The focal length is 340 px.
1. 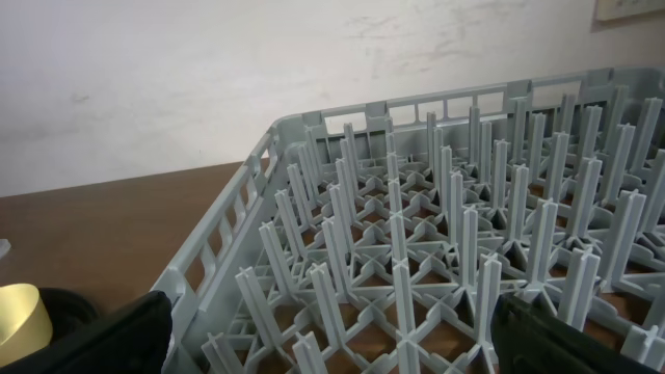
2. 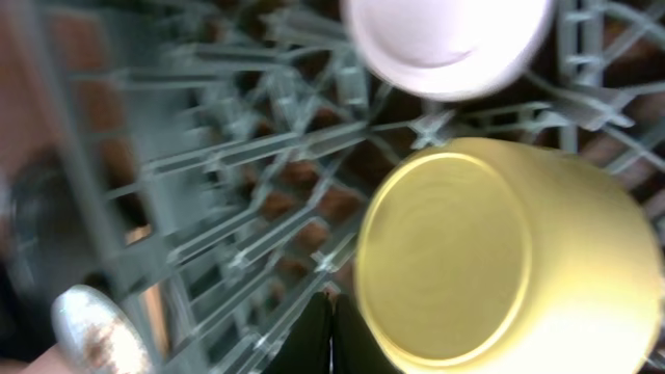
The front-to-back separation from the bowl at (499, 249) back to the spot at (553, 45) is 6.2 cm.
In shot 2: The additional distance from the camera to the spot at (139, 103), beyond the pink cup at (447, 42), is 14.2 cm.
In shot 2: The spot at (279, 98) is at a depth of 23.4 cm.
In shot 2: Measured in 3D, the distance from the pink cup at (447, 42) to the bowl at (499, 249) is 6.4 cm.
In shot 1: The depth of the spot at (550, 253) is 26.0 cm.
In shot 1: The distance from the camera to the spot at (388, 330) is 26.6 cm.
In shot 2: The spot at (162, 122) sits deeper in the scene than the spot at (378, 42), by 15.0 cm.
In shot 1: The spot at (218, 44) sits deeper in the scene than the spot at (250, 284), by 32.7 cm.
